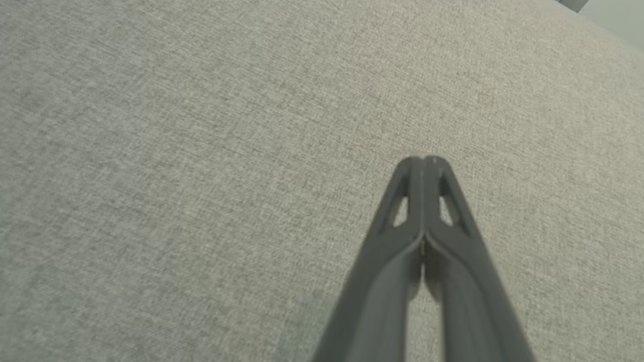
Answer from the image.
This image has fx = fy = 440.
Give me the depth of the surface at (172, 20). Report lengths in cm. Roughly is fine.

Maybe 20 cm.

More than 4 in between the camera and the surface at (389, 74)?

Yes

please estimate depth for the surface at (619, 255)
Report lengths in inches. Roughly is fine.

I'd estimate 7 in.

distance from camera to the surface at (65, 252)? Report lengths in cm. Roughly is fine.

Roughly 14 cm.

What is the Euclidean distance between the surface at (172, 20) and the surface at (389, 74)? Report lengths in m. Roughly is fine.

The distance is about 0.10 m.

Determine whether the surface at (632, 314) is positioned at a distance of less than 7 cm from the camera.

No

